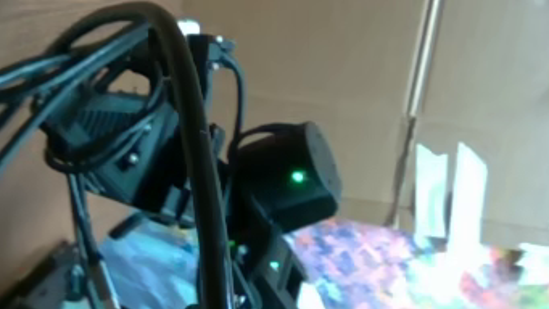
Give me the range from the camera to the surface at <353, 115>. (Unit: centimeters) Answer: 95.2 cm
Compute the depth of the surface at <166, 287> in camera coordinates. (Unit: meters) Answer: 1.152 m
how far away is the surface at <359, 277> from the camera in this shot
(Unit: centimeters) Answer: 107.1 cm
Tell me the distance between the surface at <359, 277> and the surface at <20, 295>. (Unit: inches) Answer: 27.2 in
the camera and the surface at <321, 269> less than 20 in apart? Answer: No
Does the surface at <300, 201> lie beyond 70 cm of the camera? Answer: No
